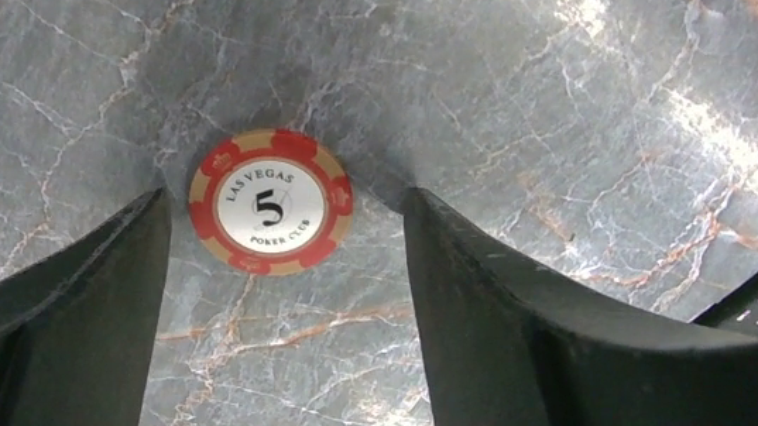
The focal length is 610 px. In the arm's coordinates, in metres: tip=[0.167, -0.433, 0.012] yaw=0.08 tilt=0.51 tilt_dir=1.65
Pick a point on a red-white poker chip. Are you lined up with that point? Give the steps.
Red-white poker chip: at (270, 189)
Where the gripper would land: (286, 203)
Offset right in the image ≈ -0.004 m
Offset up in the image ≈ 0.004 m
Image right, in the arm's axes = (cos(yaw), sin(yaw)) = (cos(0.08), sin(0.08)) = (0.997, 0.080)
Image up, in the arm's axes = (-sin(yaw), cos(yaw)) = (-0.080, 0.997)
Move = offset right × image right + offset up × image up = -0.004 × (0.997, 0.080) + 0.004 × (-0.080, 0.997) = (-0.004, 0.004) m
Target = tip + move = (0.167, -0.433) + (-0.004, 0.004) = (0.163, -0.429) m
Distance to move = √((-0.004)² + 0.004²) = 0.006 m
Lined up (within 0.02 m)? 0.006 < 0.02, so yes
